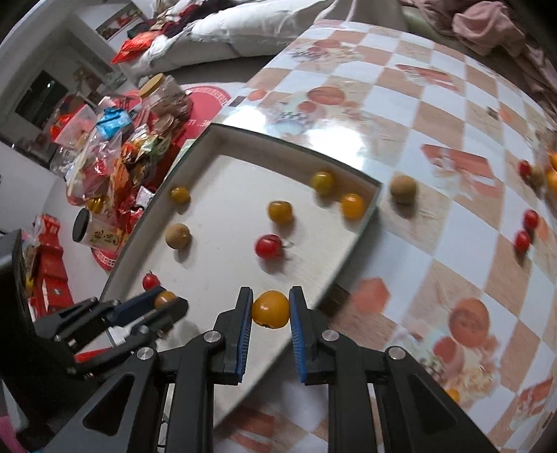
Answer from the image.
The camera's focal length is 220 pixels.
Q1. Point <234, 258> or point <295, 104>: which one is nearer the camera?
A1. Point <234, 258>.

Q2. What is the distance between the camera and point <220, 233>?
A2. Approx. 0.221 meters.

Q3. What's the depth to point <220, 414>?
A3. Approx. 0.154 meters.

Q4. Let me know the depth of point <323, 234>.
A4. Approx. 0.192 meters.

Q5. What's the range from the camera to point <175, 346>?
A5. Approx. 0.191 meters.

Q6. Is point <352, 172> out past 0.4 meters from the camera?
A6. No.

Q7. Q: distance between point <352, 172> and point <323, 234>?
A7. Approx. 0.059 meters.

